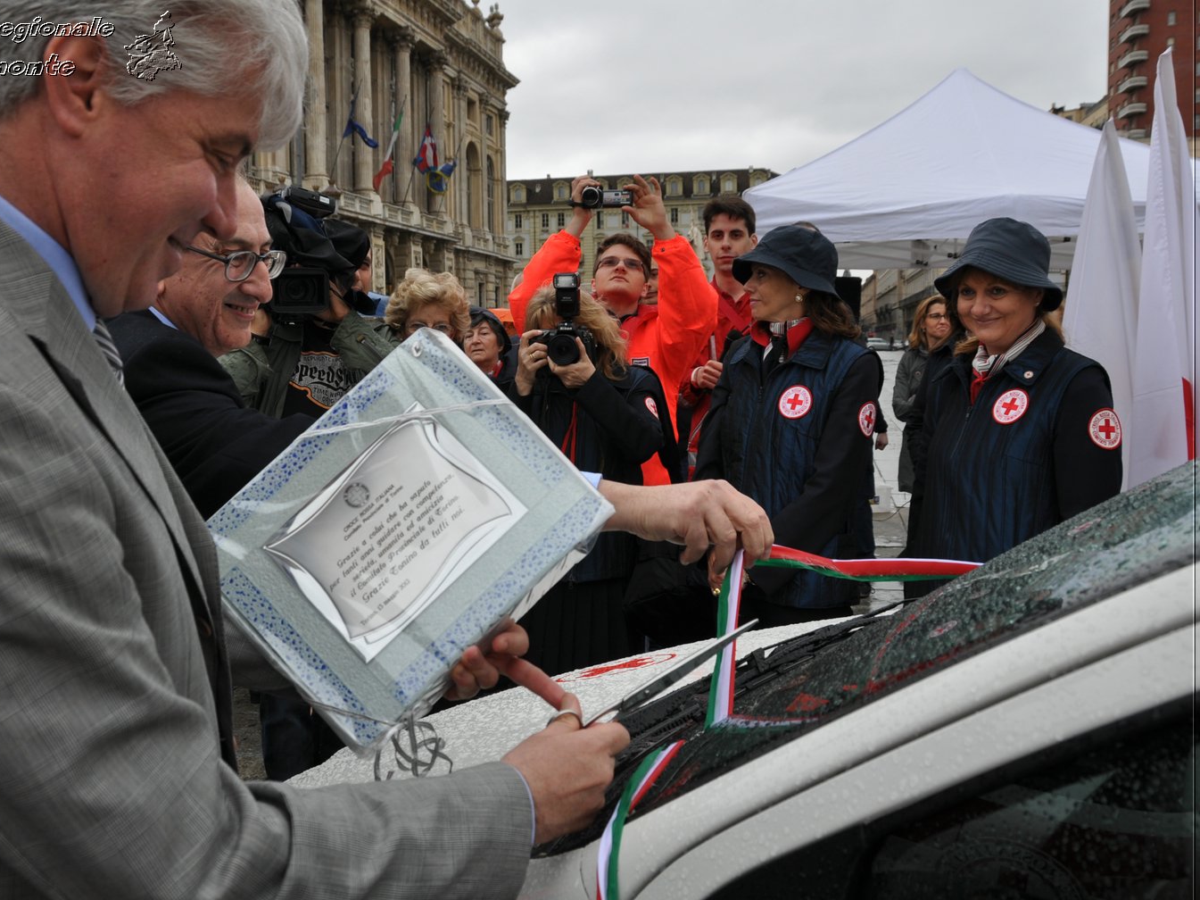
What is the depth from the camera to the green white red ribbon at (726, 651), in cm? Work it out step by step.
Edge pixels: (736, 553), (718, 724)
Actual size across the line of sight ≈ 24.7 cm
Size in pixels = sqrt((736 - 718)^2 + (724 - 553)^2) = 172 px
Focal length ≈ 1020 px
Depth = focal length * actual size / size in pixels = 1020 * 24.7 / 172 = 146.5 cm
